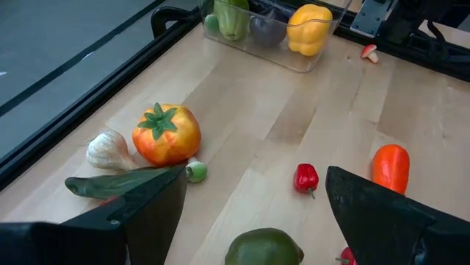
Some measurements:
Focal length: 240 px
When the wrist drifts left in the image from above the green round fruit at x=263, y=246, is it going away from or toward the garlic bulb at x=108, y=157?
toward
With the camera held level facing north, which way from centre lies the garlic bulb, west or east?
west
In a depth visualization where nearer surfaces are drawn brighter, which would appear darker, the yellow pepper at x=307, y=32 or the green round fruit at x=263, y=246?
the yellow pepper
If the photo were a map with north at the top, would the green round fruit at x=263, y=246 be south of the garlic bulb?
yes
